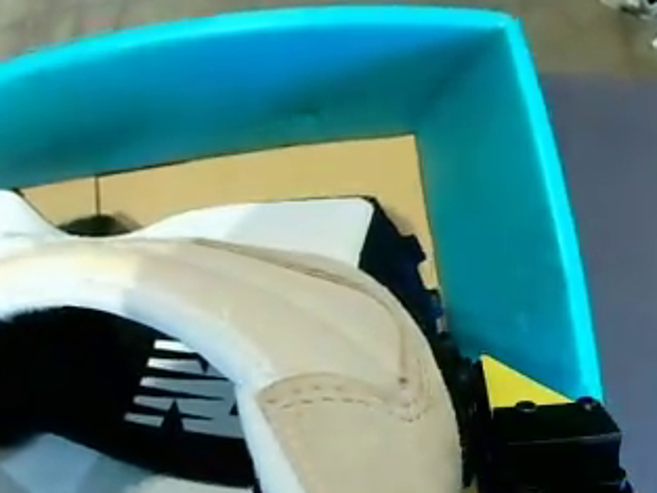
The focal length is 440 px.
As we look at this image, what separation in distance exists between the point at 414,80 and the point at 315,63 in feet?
0.169

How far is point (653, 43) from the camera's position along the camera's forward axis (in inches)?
46.99

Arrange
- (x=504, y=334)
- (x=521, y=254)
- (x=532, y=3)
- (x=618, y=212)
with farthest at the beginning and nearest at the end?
(x=532, y=3) > (x=618, y=212) > (x=504, y=334) > (x=521, y=254)

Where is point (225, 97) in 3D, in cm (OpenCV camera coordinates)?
(-4.8, -6.3, 18.5)

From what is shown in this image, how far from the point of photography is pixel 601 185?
291mm

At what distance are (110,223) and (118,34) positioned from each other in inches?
5.48

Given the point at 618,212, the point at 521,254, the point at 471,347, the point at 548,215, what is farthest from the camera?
the point at 618,212

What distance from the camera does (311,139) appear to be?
0.261 meters

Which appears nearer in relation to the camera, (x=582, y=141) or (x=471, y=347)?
(x=471, y=347)

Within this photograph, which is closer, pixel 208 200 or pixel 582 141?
pixel 208 200

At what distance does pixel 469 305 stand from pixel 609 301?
0.478 feet

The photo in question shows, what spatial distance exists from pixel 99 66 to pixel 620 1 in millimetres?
1715

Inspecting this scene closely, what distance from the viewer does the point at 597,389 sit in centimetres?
13.1

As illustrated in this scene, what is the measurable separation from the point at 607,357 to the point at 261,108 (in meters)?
0.294

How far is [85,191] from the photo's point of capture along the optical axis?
256mm

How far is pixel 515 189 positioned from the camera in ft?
0.521

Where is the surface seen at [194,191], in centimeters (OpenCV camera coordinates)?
(-8.4, -3.1, 26.2)

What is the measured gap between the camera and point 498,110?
0.159 meters

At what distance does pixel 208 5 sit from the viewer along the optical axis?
1.083m

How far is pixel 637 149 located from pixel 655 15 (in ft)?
5.240

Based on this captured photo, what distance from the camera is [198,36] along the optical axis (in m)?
0.135

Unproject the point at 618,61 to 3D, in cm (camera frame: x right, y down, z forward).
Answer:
(96.8, -63.2, 117.6)
